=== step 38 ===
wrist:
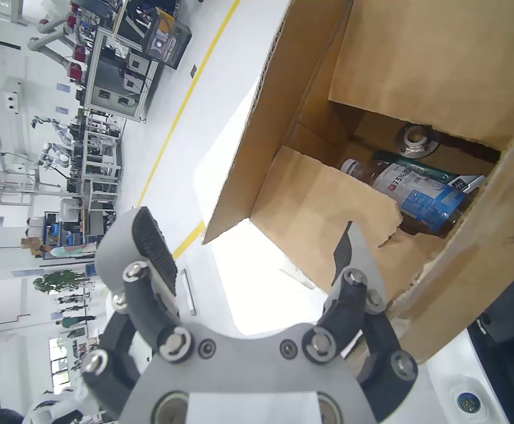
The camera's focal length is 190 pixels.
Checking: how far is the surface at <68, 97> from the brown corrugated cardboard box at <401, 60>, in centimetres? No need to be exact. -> 693
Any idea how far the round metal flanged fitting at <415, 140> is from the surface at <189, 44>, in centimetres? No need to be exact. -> 288
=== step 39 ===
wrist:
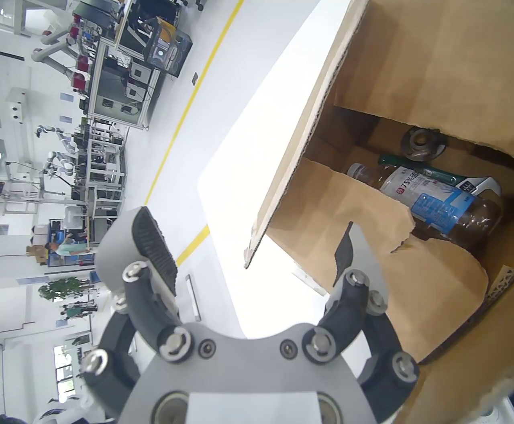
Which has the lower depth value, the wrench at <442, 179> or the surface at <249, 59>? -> wrench at <442, 179>
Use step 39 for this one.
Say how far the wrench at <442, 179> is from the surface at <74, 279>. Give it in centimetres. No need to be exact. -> 746
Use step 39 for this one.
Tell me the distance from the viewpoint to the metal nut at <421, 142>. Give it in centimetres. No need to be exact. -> 27
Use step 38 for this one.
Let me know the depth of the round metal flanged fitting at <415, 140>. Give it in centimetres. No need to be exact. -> 27
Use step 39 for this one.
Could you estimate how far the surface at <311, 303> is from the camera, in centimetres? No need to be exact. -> 40
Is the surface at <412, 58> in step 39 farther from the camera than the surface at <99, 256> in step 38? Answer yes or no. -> Yes
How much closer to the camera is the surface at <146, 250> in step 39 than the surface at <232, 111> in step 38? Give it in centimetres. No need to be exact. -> 149
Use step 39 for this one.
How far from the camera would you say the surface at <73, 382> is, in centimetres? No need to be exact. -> 442
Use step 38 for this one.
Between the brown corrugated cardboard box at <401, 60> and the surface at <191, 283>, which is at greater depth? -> surface at <191, 283>
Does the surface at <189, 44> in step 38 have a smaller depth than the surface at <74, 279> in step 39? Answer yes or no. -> Yes
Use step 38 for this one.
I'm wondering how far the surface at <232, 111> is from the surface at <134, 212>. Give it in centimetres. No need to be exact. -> 172
